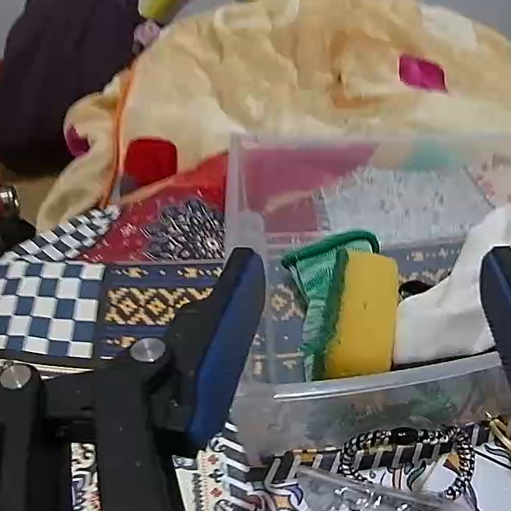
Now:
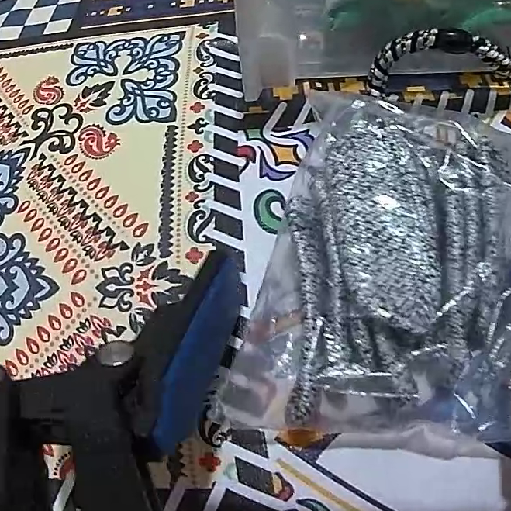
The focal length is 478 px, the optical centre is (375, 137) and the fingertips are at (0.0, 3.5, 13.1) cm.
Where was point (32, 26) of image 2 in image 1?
[55, 342]
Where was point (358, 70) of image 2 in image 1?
[334, 447]
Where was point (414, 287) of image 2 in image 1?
out of view
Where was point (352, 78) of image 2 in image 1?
[329, 451]
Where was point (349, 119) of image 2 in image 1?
[327, 497]
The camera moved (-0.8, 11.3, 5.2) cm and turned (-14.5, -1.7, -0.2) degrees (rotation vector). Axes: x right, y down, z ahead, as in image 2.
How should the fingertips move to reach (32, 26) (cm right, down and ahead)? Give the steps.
Match in image 1: (55, 342)
Lens distortion: too large to triangulate
Depth by eye ≈ 18.4 cm
Right of the camera ≈ -16.7 cm
Down from the camera ≈ -5.4 cm
From the fingertips = (right, down, depth) - fingertips = (-16.7, -5.4, 18.4) - (0.0, 3.5, 13.1) = (-16.7, -8.9, 5.3) cm
Would the fingertips close on that exact spot? no
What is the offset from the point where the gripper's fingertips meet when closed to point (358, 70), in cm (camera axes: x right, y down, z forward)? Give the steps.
Match in image 1: (334, 447)
Lens distortion: too large to triangulate
Depth by eye ≈ 16.4 cm
Right of the camera = (x - centre x) · depth / focal length = (358 - 375) · 16.4 / 478 = -0.6 cm
Down from the camera = (y - centre y) · depth / focal length = (70 - 137) · 16.4 / 478 = -2.3 cm
From the fingertips = (right, down, depth) - fingertips = (-0.6, -2.3, 16.4) - (0.0, 3.5, 13.1) = (-0.6, -5.8, 3.3) cm
Would the fingertips close on that exact spot? no
